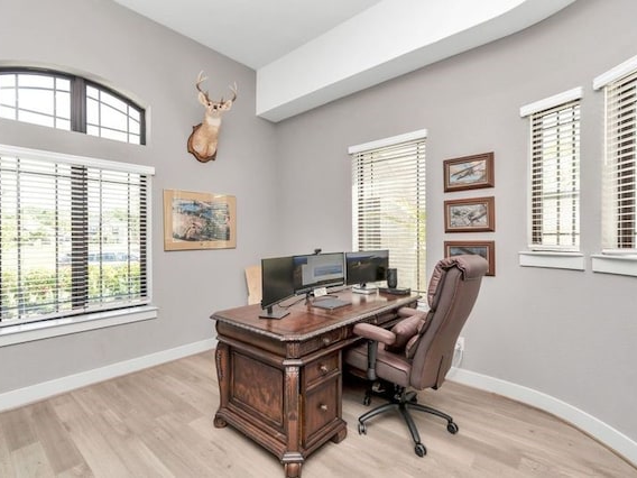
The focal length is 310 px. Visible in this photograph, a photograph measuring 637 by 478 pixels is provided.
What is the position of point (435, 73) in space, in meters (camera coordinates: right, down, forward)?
(1.17, -1.66, 3.17)

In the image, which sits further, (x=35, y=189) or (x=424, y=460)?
(x=35, y=189)

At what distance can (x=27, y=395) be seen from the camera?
2539mm

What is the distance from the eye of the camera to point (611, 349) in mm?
2179

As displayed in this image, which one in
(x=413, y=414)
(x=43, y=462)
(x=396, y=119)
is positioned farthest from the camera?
(x=396, y=119)

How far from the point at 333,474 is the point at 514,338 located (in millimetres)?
1917

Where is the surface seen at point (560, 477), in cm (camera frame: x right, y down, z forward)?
(139, 137, 185)

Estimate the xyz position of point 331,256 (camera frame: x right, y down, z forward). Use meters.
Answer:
(0.11, 0.16, 2.86)

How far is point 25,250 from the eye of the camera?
2.58 meters

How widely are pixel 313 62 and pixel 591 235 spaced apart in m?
3.24

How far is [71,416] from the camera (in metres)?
2.35

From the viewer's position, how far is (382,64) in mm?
3169

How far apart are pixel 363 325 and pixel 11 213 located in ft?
9.87

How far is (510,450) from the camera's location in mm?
2071

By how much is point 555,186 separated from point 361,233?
6.26 feet

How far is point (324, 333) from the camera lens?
6.46 ft

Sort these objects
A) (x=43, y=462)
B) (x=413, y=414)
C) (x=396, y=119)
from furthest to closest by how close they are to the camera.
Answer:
(x=396, y=119)
(x=413, y=414)
(x=43, y=462)

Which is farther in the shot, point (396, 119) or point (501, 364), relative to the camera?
point (396, 119)

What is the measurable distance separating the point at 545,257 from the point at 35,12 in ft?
15.6

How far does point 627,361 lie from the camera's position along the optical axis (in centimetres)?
208

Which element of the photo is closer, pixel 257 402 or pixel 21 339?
pixel 257 402

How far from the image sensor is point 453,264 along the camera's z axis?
5.95ft

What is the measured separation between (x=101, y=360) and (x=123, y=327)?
1.15 ft
